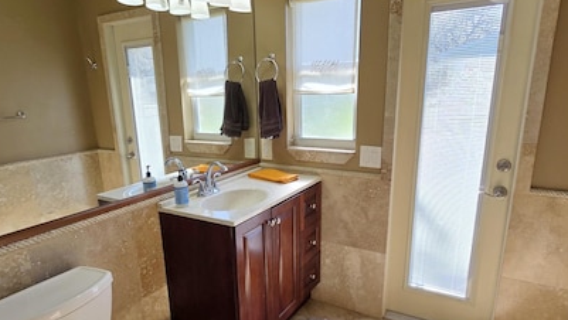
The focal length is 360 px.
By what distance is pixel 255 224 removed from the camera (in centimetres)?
169

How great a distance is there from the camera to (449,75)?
1965 mm

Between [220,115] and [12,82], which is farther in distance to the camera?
[220,115]

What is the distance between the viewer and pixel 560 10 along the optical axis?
170 cm

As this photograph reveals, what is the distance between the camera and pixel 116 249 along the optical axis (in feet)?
5.06

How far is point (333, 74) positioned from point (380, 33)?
1.10 feet

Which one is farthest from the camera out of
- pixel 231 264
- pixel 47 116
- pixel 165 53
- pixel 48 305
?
pixel 165 53

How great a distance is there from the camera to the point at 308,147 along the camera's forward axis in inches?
93.2

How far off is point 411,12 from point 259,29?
0.88 metres

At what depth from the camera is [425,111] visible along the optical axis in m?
2.04

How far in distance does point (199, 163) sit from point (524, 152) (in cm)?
171

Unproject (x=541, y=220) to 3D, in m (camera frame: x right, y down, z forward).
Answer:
(1.27, 0.31, 1.83)

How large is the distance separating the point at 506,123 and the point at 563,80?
11.0 inches

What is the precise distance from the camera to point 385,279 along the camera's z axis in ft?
7.45

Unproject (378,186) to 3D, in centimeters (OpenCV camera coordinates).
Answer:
(56, 16, 217)

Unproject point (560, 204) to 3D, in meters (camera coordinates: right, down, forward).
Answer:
(1.32, 0.22, 1.79)

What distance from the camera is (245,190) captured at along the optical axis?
6.84 feet

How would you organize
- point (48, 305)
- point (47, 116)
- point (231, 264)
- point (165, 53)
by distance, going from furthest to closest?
point (165, 53)
point (231, 264)
point (47, 116)
point (48, 305)

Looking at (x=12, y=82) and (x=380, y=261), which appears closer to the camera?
(x=12, y=82)

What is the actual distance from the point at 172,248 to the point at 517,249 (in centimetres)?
178

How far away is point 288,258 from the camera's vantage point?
2017 mm

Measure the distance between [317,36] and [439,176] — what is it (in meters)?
1.08
